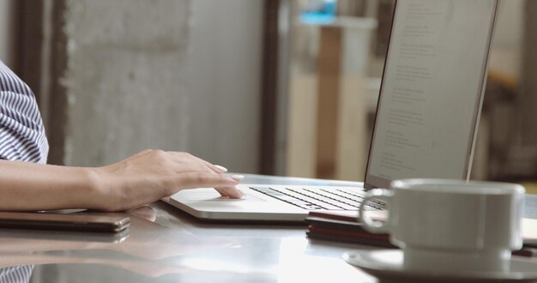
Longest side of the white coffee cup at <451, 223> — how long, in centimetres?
Approx. 10.8 centimetres
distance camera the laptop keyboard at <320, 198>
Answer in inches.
Approx. 55.1 inches
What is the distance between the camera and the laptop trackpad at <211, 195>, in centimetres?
Approx. 140.0 centimetres
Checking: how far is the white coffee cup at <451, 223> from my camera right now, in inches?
Approx. 38.6 inches
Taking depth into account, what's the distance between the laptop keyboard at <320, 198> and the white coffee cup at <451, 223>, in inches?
Approx. 16.8 inches
